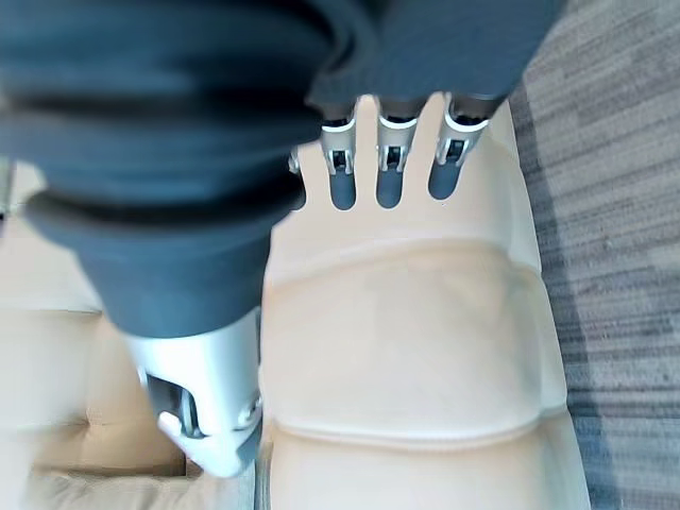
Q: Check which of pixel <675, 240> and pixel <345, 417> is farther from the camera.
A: Out of pixel <675, 240> and pixel <345, 417>, the one further from the camera is pixel <675, 240>.
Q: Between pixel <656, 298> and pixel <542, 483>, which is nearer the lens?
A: Comparing pixel <542, 483> and pixel <656, 298>, the smaller distance from the camera belongs to pixel <542, 483>.
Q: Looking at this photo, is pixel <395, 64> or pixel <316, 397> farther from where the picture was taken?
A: Between pixel <395, 64> and pixel <316, 397>, the more distant from the lens is pixel <316, 397>.
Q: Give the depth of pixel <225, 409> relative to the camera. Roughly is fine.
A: Seen from the camera, pixel <225, 409> lies at a depth of 8 cm.
